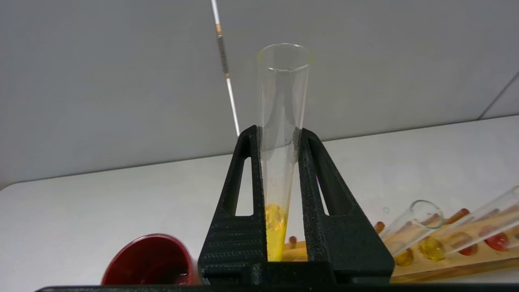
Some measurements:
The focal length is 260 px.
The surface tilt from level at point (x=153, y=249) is 81 deg.
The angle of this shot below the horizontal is 51 deg.
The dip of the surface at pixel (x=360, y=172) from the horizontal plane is 0 deg.
